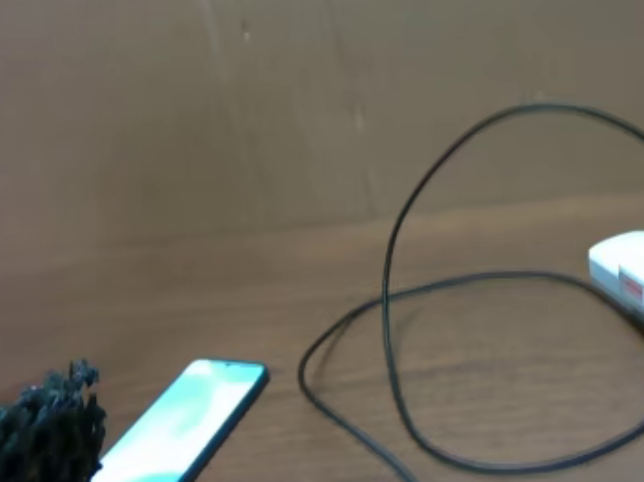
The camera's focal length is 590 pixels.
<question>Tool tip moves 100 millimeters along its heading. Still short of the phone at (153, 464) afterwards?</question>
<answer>yes</answer>
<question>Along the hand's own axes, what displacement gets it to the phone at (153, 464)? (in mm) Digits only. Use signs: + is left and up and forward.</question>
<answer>[157, -240, 198]</answer>
